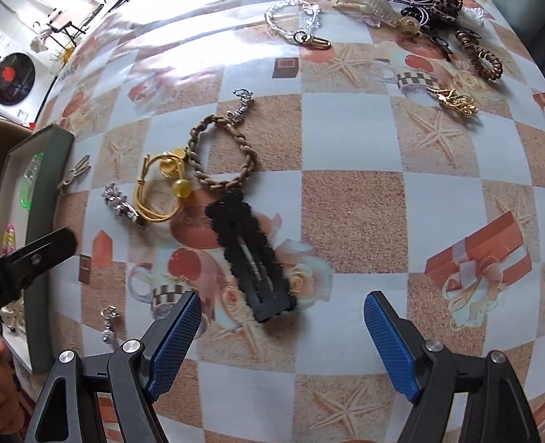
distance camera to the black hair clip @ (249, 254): 147 millimetres.
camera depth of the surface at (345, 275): 139 millimetres.
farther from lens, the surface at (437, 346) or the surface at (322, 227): The surface at (322, 227).
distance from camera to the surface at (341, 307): 136 millimetres.
